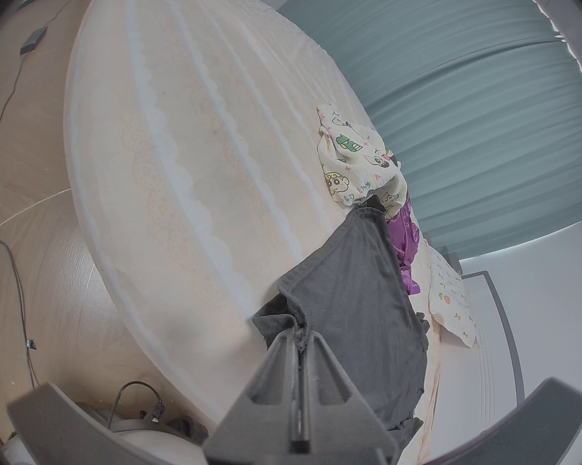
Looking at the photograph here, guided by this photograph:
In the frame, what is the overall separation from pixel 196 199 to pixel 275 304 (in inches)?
3.96

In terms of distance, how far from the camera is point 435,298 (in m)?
0.71

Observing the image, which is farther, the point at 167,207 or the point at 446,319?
the point at 446,319

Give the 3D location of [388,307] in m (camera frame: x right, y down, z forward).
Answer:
(0.190, 0.146, 0.309)

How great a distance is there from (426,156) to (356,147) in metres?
1.52

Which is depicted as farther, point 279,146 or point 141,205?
point 279,146

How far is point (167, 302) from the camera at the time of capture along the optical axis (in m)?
0.09

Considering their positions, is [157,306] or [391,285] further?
[391,285]

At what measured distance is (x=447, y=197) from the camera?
1.27 metres

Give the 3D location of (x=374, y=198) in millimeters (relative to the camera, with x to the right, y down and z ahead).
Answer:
(168, -69, 345)

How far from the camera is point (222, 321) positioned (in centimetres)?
11.1

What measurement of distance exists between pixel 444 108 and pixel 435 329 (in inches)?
65.25

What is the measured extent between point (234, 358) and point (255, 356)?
0.057 ft

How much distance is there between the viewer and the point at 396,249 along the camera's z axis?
15.23 inches

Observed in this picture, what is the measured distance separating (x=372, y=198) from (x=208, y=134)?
1.029ft

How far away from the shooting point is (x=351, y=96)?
2.838ft

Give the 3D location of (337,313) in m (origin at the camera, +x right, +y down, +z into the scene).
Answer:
(0.051, 0.089, 0.184)

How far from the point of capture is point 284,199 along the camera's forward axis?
7.68 inches

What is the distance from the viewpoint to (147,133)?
0.10 meters

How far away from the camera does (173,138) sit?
0.12m

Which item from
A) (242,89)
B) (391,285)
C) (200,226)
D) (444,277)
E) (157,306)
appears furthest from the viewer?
(444,277)

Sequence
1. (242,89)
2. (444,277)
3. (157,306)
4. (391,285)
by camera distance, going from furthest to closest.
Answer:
(444,277)
(391,285)
(242,89)
(157,306)

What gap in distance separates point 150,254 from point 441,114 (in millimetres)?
1917
